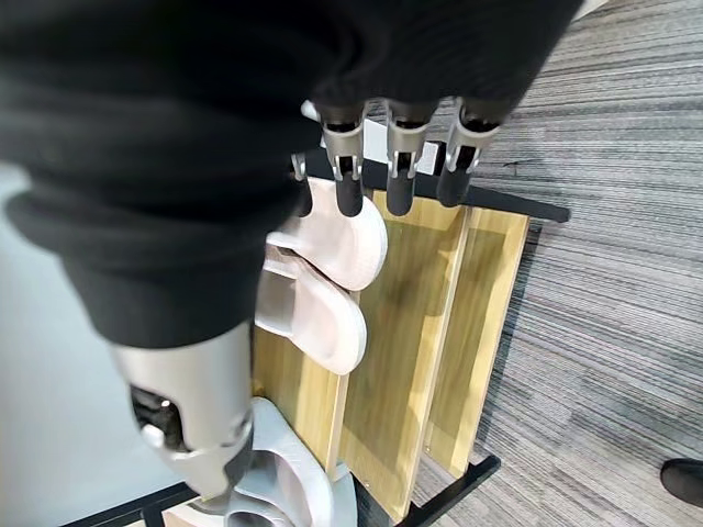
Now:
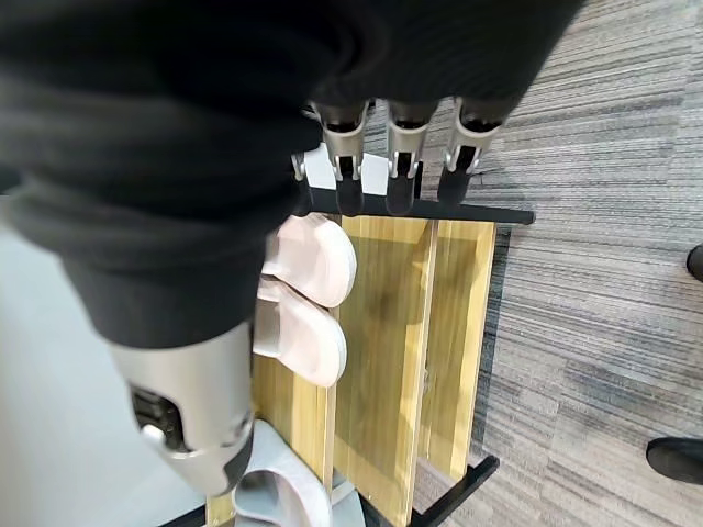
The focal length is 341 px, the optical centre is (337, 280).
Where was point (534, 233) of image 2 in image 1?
[567, 232]
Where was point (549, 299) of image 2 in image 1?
[575, 303]
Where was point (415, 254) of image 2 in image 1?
[443, 242]
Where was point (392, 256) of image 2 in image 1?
[417, 242]
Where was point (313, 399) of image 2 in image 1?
[323, 382]
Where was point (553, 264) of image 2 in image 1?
[584, 267]
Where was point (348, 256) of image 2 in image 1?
[380, 236]
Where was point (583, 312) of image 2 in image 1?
[611, 321]
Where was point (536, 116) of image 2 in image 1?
[585, 106]
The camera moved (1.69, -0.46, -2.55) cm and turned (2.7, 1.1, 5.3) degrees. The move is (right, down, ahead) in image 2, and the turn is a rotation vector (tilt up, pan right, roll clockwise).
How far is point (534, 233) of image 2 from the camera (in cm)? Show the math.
Same point in image 1: (567, 232)
Lens distortion: small
Corrected for the turn = (567, 232) rotated by (-2.7, -1.1, -5.3) degrees = (552, 228)
Shift in x = 552 - 534 = 18 px
Pixels from centre = 552 - 337 = 215 px
Depth = (focal length * move right - pixels from centre * move ahead) / shift = (341 * 1.69 - 215 * (-2.55)) / 18 = (576.29 - (-548.25)) / 18 = 1124.54 / 18 = 62.5 cm
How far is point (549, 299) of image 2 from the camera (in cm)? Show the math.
Same point in image 1: (575, 303)
Lens distortion: small
Corrected for the turn = (575, 303) rotated by (-2.7, -1.1, -5.3) degrees = (568, 297)
Shift in x = 568 - 549 = 19 px
Pixels from centre = 568 - 337 = 231 px
Depth = (focal length * move right - pixels from centre * move ahead) / shift = (341 * 1.69 - 231 * (-2.55)) / 19 = (576.29 - (-589.05)) / 19 = 1165.34 / 19 = 61.3 cm
